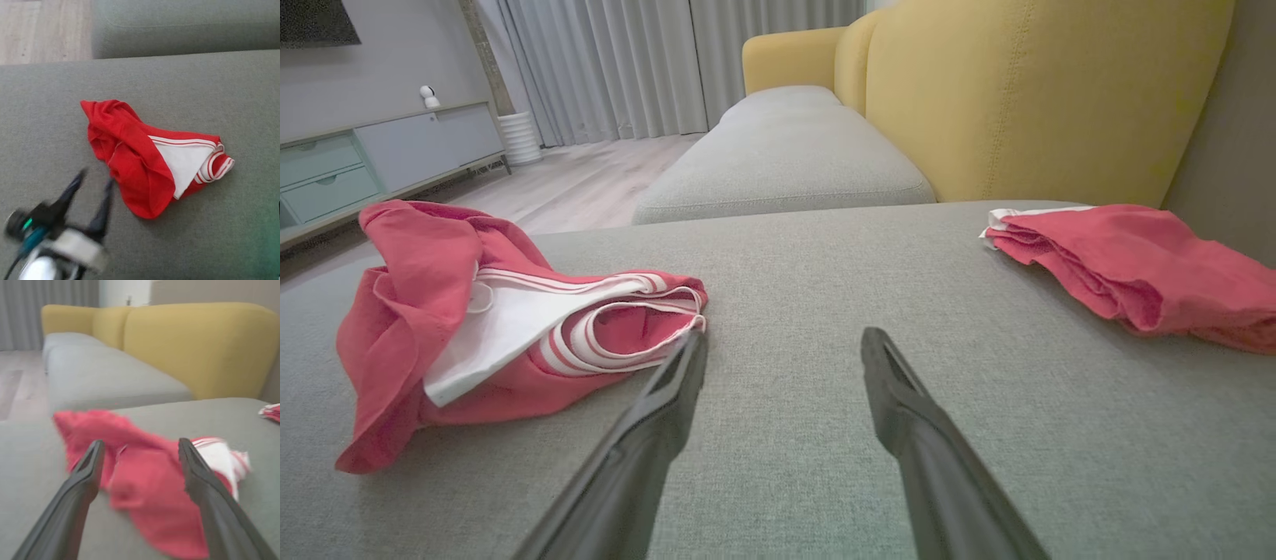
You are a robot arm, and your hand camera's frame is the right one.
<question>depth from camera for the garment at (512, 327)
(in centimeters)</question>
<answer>Somewhere near 21.0 cm.</answer>
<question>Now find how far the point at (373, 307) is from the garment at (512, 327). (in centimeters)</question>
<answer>That's roughly 7.1 cm.</answer>
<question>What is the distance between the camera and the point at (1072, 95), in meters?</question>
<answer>That's 0.494 m.</answer>
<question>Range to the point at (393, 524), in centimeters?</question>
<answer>Close to 17.5 cm.</answer>
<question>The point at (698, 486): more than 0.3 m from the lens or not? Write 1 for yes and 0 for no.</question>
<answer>0</answer>
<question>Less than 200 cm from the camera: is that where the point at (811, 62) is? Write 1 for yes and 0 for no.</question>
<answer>0</answer>
